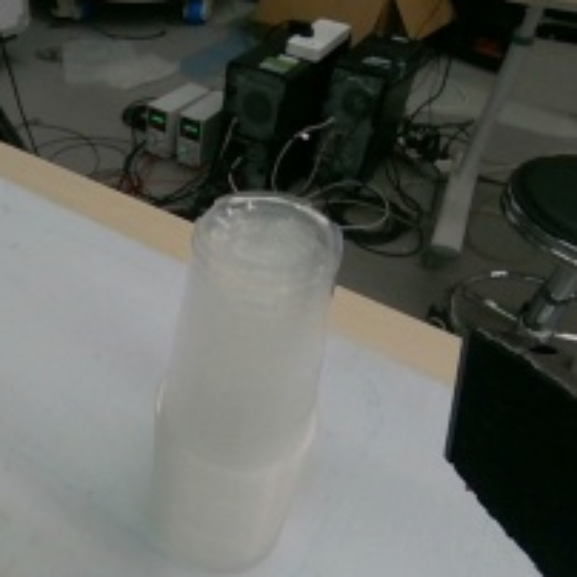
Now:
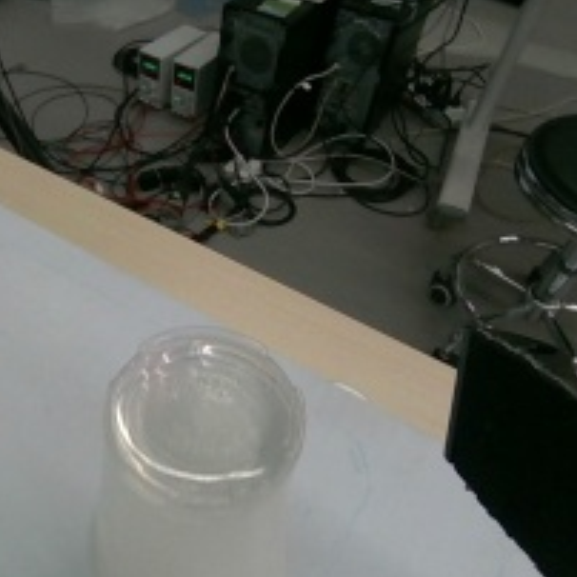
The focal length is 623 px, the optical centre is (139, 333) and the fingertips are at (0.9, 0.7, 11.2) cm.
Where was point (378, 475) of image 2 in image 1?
[390, 408]
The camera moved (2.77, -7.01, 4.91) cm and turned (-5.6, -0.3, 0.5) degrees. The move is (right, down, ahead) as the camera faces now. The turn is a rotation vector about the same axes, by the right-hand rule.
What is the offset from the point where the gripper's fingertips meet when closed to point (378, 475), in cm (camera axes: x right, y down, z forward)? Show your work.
Same point in image 1: (390, 408)
Lens distortion: small
Corrected for the turn = (390, 408) rotated by (5.6, 0.3, -0.5) degrees = (392, 345)
Shift in y = 345 − 475 = -130 px
Pixels from centre = 345 − 333 = 12 px
Depth = (focal length × move down − pixels from centre × move ahead) ÷ shift = (623 × (-7.01) − 12 × 4.91) ÷ (-130) = (-4367.23 − 58.92) ÷ (-130) = -4426.15 ÷ (-130) = 34.0 cm
Right of the camera = (x − centre x) × depth ÷ focal length = (378 − 139) × 34.0 ÷ 623 = 13.0 cm
Down from the camera = (y − centre y) × depth ÷ focal length = (475 − 333) × 34.0 ÷ 623 = 7.7 cm
From the fingertips = (right, down, depth) − fingertips = (13.0, 7.7, 34.0) − (0.9, 0.7, 11.2) = (12.1, 7.0, 22.8) cm
Between the fingers? no
